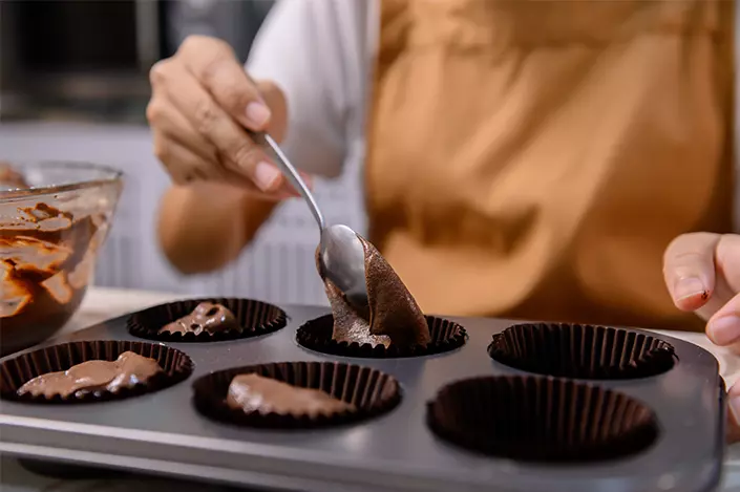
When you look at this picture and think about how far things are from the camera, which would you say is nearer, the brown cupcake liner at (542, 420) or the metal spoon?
The brown cupcake liner
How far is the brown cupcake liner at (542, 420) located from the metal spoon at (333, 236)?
About 11.8 cm
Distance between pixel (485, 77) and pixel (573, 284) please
About 10.5 cm
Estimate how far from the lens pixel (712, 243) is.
About 46.5 cm
